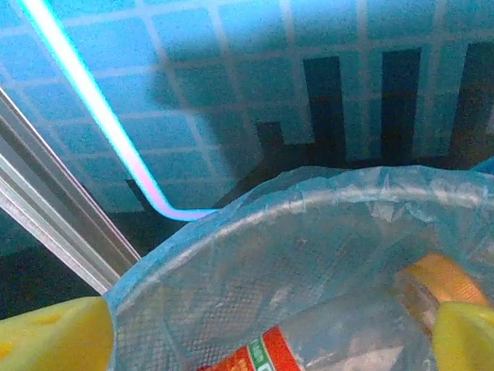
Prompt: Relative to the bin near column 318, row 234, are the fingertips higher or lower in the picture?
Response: Lower.

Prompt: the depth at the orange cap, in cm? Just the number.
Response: 15

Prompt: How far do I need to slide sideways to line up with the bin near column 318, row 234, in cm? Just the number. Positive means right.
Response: 2

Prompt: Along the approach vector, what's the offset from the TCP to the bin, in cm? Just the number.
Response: 8

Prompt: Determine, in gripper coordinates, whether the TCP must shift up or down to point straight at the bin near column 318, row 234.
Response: down

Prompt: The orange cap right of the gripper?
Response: Yes.

